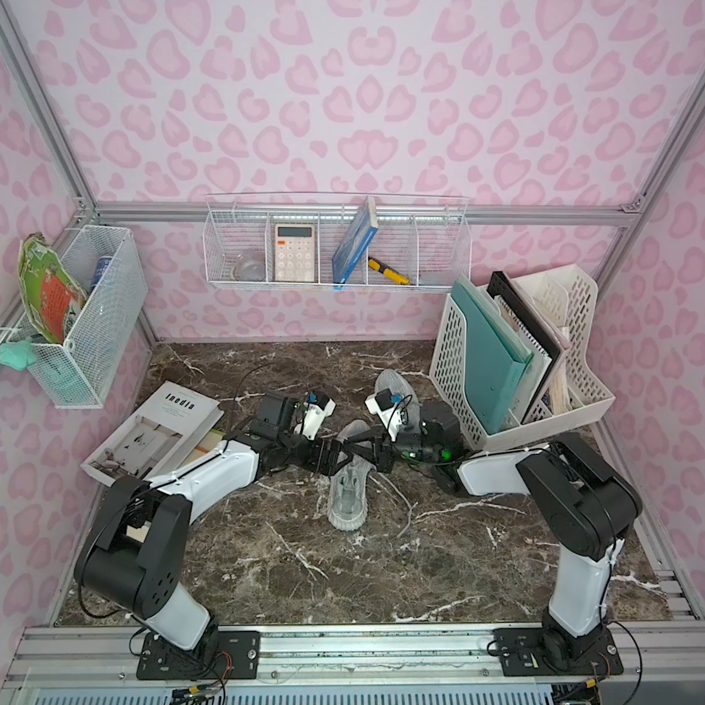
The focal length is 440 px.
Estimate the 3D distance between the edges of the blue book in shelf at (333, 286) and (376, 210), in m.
0.193
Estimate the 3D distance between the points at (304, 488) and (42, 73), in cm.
91.8
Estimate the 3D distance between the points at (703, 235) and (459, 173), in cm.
47.6
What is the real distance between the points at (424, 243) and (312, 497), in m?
0.628
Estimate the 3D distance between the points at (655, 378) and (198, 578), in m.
1.042
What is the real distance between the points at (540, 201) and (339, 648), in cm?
98.8
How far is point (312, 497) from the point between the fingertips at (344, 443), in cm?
15.3
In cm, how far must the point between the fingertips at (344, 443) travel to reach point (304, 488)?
15.7
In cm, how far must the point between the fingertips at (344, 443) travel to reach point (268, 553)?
26.1
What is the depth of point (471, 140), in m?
0.877
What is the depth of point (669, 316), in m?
0.916
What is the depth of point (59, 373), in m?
0.752
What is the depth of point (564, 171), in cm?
92.0
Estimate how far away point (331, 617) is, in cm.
79.1
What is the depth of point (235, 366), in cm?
118.6
